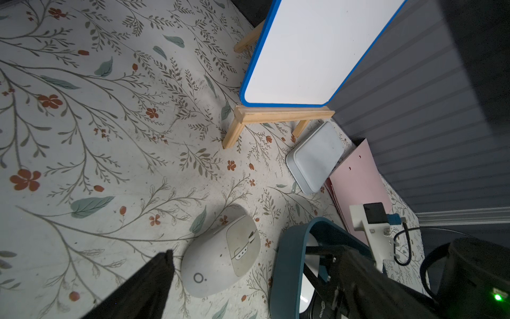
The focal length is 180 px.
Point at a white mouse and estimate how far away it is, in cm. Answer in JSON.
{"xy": [220, 256], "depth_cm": 19.9}
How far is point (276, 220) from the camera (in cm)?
30.7
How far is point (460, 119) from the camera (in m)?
0.462
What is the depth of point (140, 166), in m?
0.210
